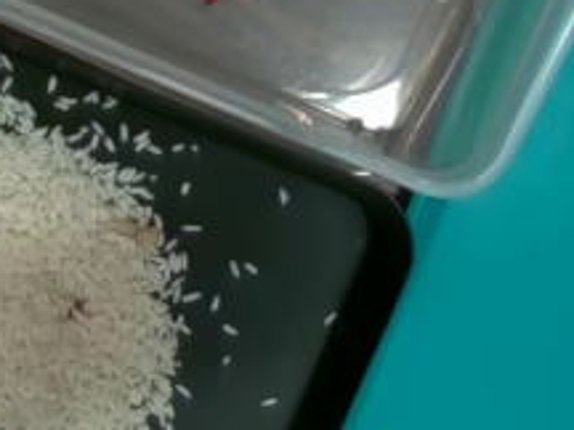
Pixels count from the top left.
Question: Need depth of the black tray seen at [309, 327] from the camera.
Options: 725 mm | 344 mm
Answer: 344 mm

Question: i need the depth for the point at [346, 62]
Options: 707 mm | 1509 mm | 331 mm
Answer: 331 mm

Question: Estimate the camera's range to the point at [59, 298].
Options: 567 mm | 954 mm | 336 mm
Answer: 336 mm

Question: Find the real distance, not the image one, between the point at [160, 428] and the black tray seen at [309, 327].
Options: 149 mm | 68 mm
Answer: 68 mm

